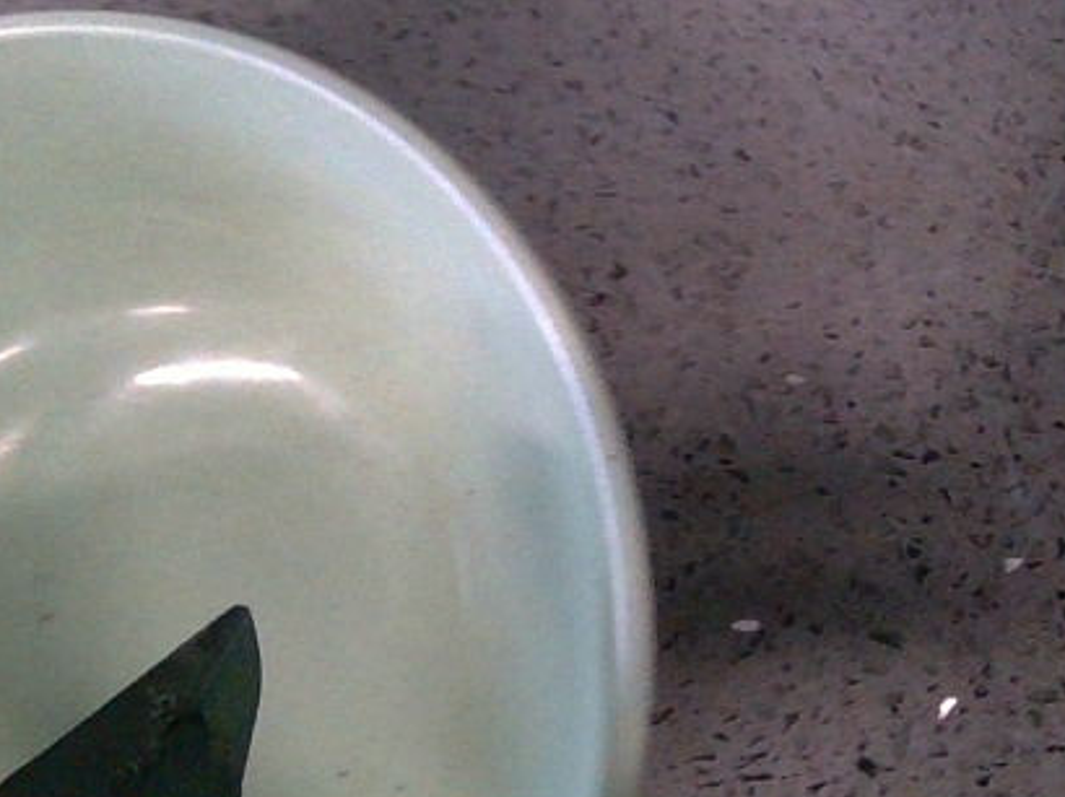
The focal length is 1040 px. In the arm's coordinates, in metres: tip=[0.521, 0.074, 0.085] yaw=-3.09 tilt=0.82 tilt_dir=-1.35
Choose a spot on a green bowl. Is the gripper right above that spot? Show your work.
Green bowl: pixel (138, 338)
Going straight down, the gripper lands at: (656, 636)
Gap right in the image ≈ -0.075 m
Gap up in the image ≈ 0.042 m
Image right, in the arm's axes = (cos(yaw), sin(yaw)) = (cos(-3.09), sin(-3.09)) = (-0.999, -0.052)
Image up, in the arm's axes = (-sin(yaw), cos(yaw)) = (0.052, -0.999)
Move = gap right × image right + gap up × image up = -0.075 × (-0.999, -0.052) + 0.042 × (0.052, -0.999) = (0.077, -0.038) m
Goal = tip + move = (0.521, 0.074) + (0.077, -0.038) = (0.598, 0.036) m
Distance to move = √(0.077² + (-0.038)²) = 0.086 m
Lined up (within 0.02 m)? 0.086 ≥ 0.02, so no
